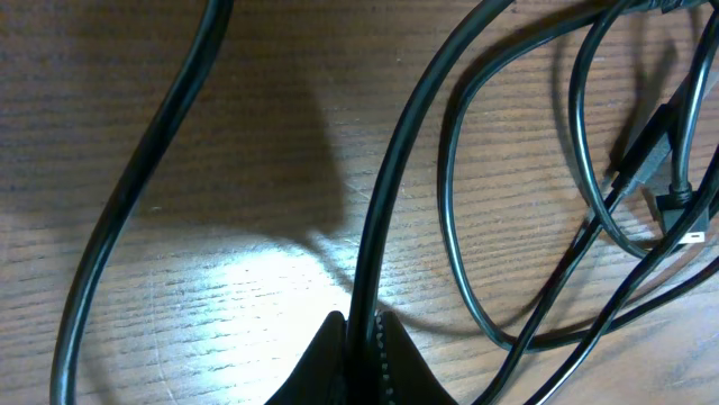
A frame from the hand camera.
(1) the spot at (691, 100) or the spot at (234, 169) nearer to camera
Solution: The spot at (234, 169), it seems.
(2) depth of the spot at (665, 97)
Solution: Somewhere near 13.5cm.
(3) How far into the scene is the spot at (76, 98), counting from the camera?
Solution: Depth: 8.5cm.
(4) Give me the range from the camera to the spot at (335, 97).
Solution: Around 10.2cm.
(5) Between the spot at (161, 232) and the spot at (665, 97), what's the distance?
Solution: About 17.9cm.
(6) What's the z-distance of the spot at (171, 258) from the camera?
Solution: Somewhere near 10.4cm.
(7) How much distance separates the camera from the spot at (161, 232)?
Solution: I'd estimate 10.1cm.
(8) Measure the straight-line distance from the spot at (234, 169) to the spot at (691, 100).
Solution: I get 15.5cm.
